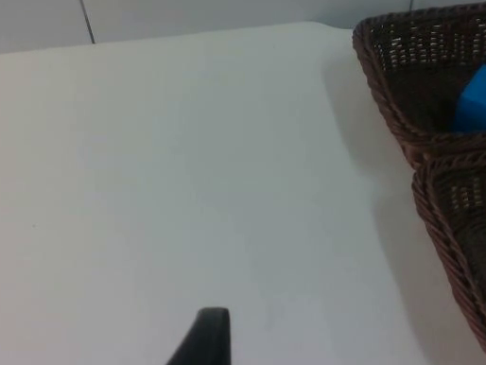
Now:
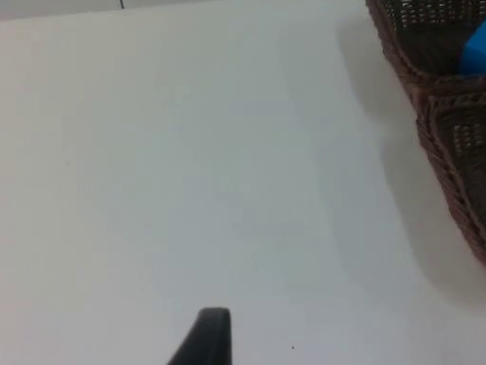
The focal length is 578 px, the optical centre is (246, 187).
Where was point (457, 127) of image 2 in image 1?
[455, 188]
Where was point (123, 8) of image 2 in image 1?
[93, 42]
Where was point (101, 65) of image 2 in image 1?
[70, 109]
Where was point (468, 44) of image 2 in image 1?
[464, 95]
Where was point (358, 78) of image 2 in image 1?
[346, 123]
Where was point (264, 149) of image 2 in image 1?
[247, 208]
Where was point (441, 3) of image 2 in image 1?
[432, 42]
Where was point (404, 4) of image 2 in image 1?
[393, 44]
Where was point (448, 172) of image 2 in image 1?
[449, 248]
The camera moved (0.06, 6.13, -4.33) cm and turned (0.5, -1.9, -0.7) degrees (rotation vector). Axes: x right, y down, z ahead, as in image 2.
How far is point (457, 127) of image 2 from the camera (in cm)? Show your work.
Same point in image 1: (455, 188)
Lens distortion: small
With the camera's turn undone = (455, 188) rotated by (-0.5, 1.9, 0.7) degrees = (477, 196)
Disparity in y = 196 - 127 = 69 px
Pixels from centre = 196 - 187 = 9 px
Depth = (focal length × move down - pixels from centre × move ahead) / disparity = (578 × 6.13 - 9 × (-4.33)) / 69 = (3543.14 - (-38.97)) / 69 = 3582.11 / 69 = 51.9 cm
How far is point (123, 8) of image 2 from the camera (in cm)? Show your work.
Same point in image 1: (93, 42)
Lens distortion: small
With the camera's turn undone = (93, 42) rotated by (-0.5, 1.9, 0.7) degrees = (115, 47)
Disparity in y = 47 - 8 = 39 px
Pixels from centre = 47 - 187 = -140 px
Depth = (focal length × move down - pixels from centre × move ahead) / disparity = (578 × 6.13 - (-140) × (-4.33)) / 39 = (3543.14 - 606.2) / 39 = 2936.94 / 39 = 75.3 cm
